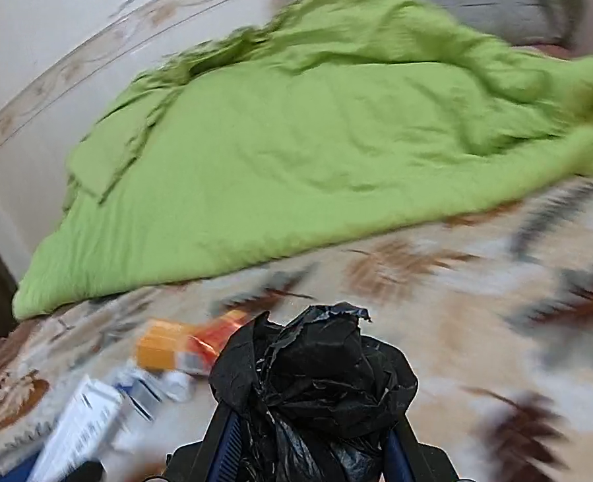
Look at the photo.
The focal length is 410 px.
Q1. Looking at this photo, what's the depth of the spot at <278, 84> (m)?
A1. 0.745

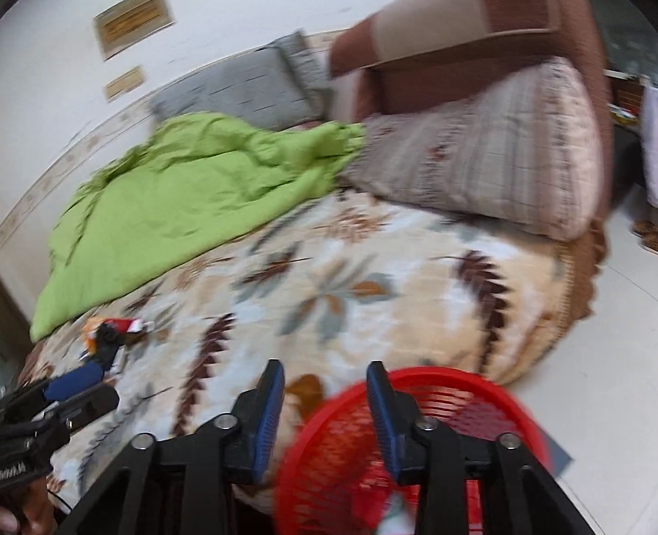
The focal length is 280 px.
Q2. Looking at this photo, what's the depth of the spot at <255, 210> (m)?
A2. 0.698

